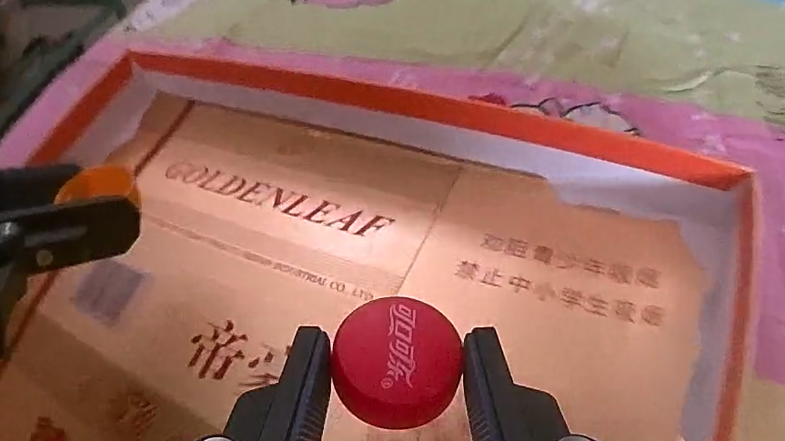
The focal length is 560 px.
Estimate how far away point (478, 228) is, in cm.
20.5
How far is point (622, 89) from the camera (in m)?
0.248
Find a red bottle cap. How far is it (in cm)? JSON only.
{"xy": [398, 363], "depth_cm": 11.6}
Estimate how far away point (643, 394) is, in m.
0.156
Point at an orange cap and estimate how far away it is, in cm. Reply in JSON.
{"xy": [98, 181], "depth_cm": 16.4}
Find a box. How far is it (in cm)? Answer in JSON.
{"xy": [439, 108], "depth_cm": 21.1}
